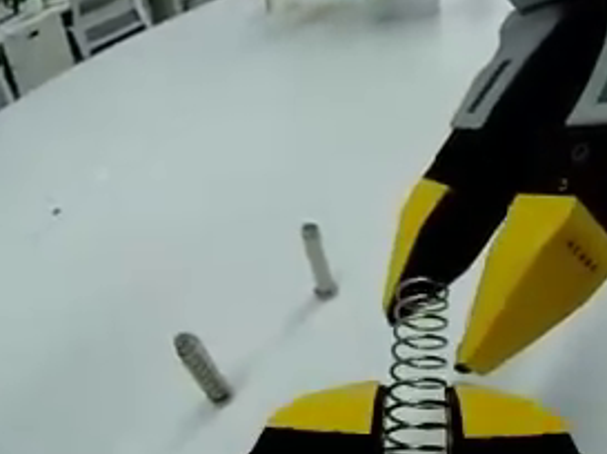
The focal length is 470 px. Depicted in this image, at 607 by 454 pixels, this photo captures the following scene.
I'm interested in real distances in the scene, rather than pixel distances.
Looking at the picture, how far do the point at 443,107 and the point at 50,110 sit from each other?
0.712 metres

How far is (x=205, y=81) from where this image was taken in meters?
0.696

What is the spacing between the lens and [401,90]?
536 mm

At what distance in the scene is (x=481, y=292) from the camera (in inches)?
4.39

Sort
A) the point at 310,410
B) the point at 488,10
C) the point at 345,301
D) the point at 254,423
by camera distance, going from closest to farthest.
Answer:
the point at 310,410, the point at 254,423, the point at 345,301, the point at 488,10

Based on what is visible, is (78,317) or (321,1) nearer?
(78,317)

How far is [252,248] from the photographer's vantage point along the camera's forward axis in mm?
378

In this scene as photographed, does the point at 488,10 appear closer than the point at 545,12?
No

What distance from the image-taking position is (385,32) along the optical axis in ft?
2.350

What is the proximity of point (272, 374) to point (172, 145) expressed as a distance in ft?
1.151

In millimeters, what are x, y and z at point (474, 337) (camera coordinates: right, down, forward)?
(41, 28, 110)

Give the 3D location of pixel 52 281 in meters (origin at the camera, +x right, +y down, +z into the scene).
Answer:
(-0.241, 0.056, 0.400)

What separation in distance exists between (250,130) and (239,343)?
0.963 ft

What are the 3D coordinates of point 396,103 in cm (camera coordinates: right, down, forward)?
(10.4, -14.1, 51.5)

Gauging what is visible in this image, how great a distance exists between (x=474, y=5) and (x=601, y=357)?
0.750 metres

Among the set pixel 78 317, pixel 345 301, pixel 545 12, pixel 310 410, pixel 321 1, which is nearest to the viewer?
pixel 310 410

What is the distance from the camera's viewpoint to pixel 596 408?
0.207 metres

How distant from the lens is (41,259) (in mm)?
430

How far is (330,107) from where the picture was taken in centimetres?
53.8

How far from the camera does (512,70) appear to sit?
0.468ft

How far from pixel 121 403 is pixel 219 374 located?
0.085 m

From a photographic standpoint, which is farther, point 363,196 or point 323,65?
point 323,65

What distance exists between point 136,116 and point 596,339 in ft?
2.056
